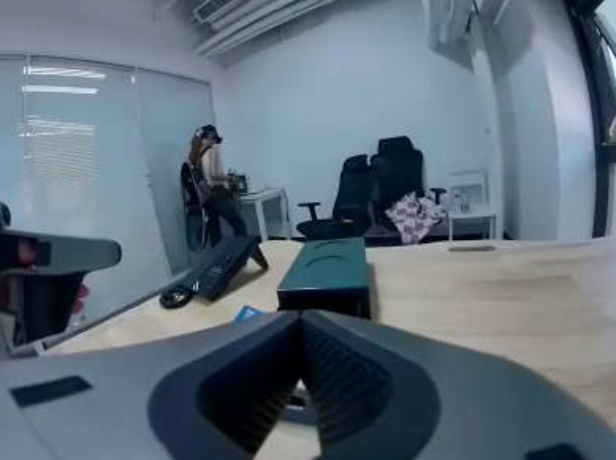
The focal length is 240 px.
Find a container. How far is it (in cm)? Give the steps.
Pixel: (330, 269)
Endpoints: (284, 277), (368, 277)
Span in pixels = 368 − 284 = 84 px
Real span ≈ 14.6 cm
Distance from the camera = focal length × real span / span in pixels = 240 × 14.6 / 84 = 41.7 cm
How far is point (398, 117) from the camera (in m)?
2.274
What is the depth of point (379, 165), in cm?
226.6
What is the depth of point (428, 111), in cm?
213.2
